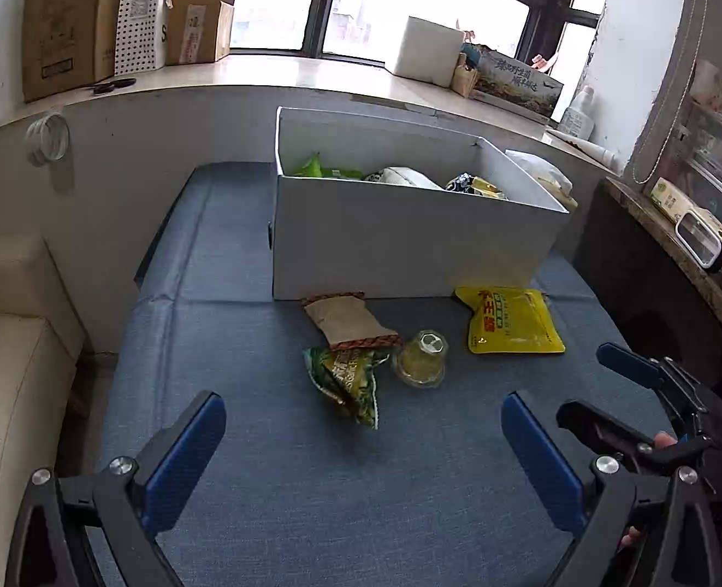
Checking: how far is the white open box @ (405, 240) from my camera right now?
=> around 0.277 metres
Less than 0.59 metres from the camera: is that where pixel (235, 328) is? (yes/no)
=> yes
what is distance of the brown snack pack @ (345, 322) to the camera
=> around 0.258 metres
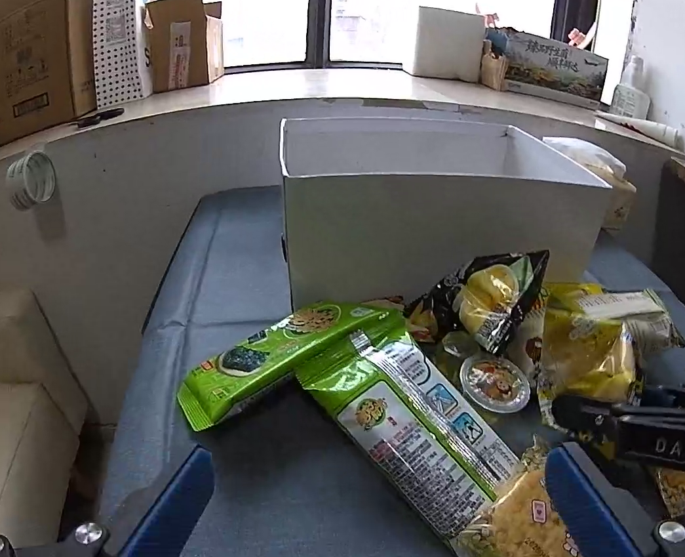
Checking: how far is the open white box @ (441, 223) from my camera right now?
=> around 0.302 metres
Less than 0.48 metres from the camera: is that where the green packet @ (424, 426) is? (yes/no)
=> yes
what is distance of the yellow corn-print packet @ (541, 536) to the camera
=> around 0.152 metres
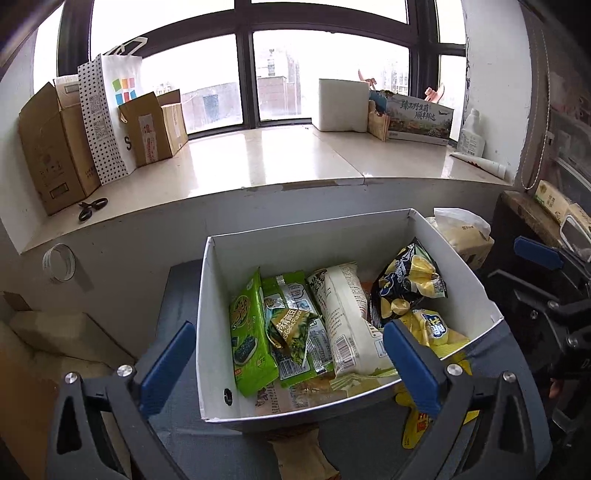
Checking: how far is the yellow chip bag @ (439, 328) from my camera right now?
=> around 0.210 metres
Less than 0.51 metres from the camera: is that where the white pack @ (345, 317) is? (yes/no)
=> yes
what is distance of the white block @ (343, 105) to the camera
=> around 0.573 metres
